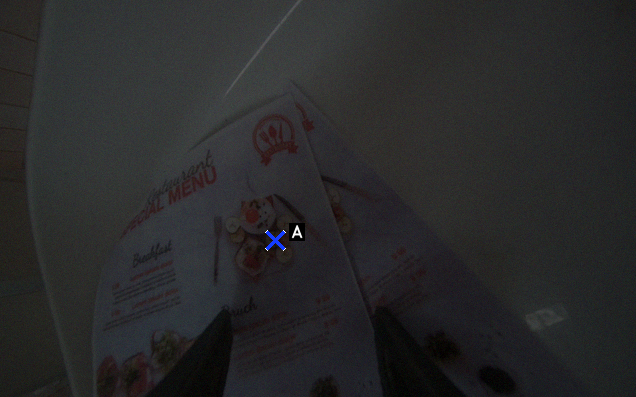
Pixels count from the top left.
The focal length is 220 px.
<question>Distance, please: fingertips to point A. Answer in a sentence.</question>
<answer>Point A is located 0.038 meters from the end effector's fingertips.</answer>
